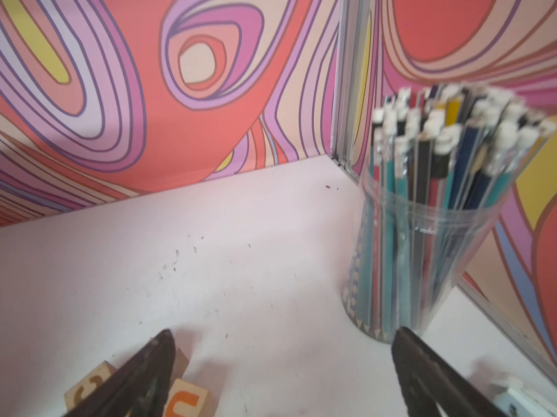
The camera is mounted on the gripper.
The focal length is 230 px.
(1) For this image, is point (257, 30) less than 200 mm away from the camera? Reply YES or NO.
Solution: NO
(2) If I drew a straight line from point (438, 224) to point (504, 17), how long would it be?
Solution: Close to 210 mm.
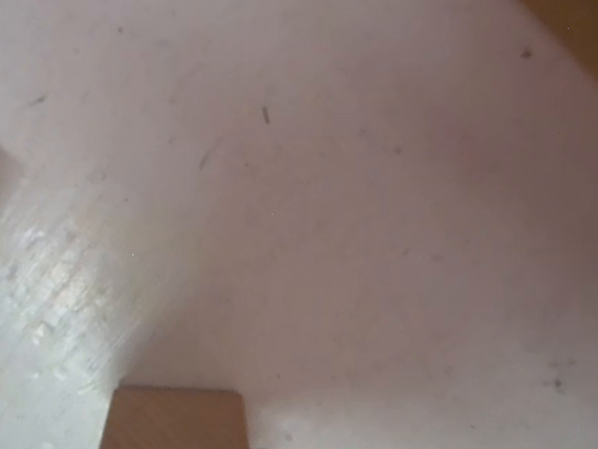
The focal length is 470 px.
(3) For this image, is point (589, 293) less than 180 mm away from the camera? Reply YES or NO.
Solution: YES
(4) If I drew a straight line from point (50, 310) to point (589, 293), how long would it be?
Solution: Close to 111 mm.
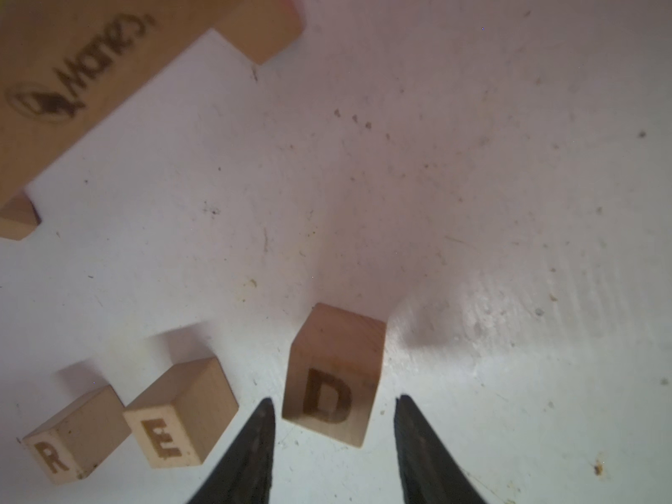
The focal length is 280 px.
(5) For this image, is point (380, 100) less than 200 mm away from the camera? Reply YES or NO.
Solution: YES
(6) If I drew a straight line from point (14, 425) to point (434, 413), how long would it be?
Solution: Close to 296 mm.
